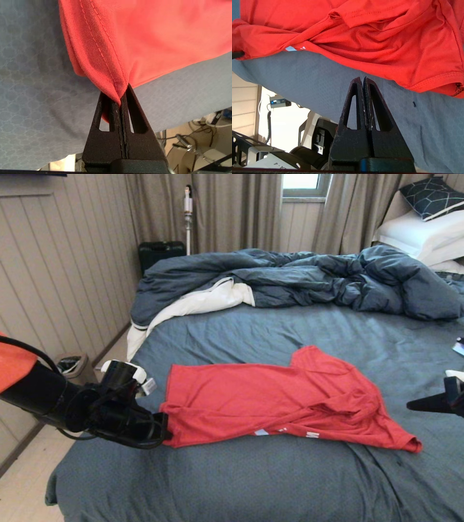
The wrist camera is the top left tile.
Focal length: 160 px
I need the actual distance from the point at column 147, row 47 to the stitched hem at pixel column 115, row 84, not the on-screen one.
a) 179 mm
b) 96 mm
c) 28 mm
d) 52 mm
d

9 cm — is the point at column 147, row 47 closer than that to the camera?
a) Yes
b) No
b

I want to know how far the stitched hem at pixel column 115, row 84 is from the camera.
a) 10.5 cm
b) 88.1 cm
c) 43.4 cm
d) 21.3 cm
a

